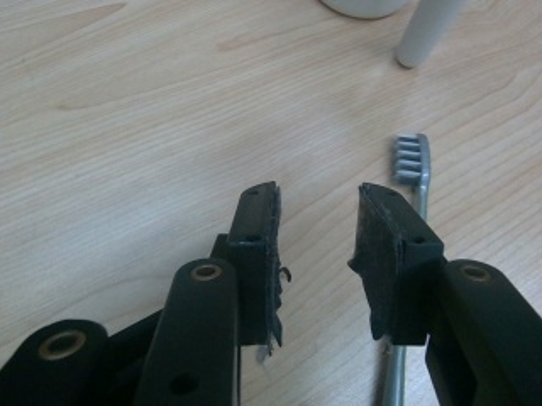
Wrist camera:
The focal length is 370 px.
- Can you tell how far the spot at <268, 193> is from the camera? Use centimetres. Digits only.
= 9.9
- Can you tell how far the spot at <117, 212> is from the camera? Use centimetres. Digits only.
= 17.7
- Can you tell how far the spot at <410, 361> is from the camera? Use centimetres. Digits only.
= 16.1
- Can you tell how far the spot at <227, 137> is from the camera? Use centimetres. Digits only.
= 19.2
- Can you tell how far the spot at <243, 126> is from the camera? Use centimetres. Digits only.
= 19.5
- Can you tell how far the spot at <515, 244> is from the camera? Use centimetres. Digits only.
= 17.9
